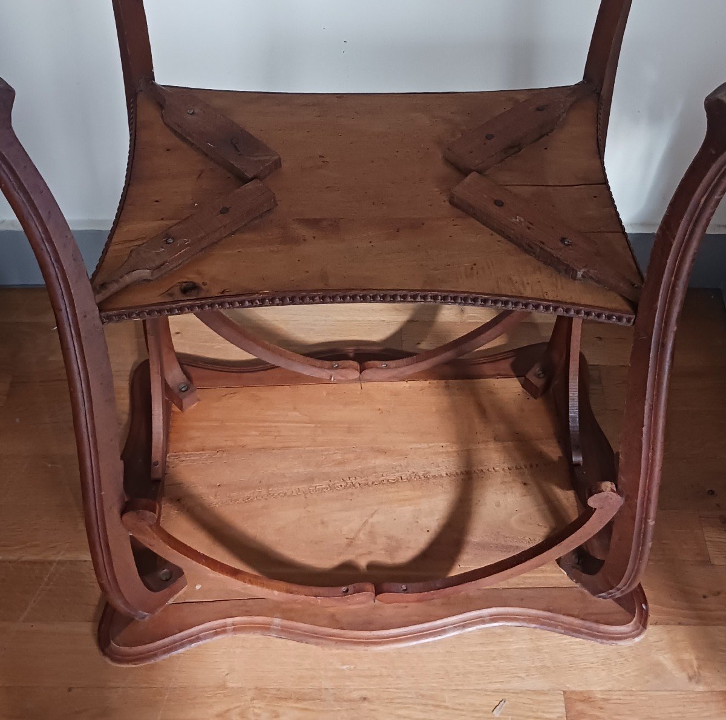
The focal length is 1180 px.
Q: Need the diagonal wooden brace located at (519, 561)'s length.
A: 25.5 cm
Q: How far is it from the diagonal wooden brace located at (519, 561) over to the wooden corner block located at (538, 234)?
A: 33.9 cm
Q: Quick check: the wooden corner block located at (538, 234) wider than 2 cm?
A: yes
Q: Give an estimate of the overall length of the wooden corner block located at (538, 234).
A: 18.4 cm
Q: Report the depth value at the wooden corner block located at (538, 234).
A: 102.4 cm
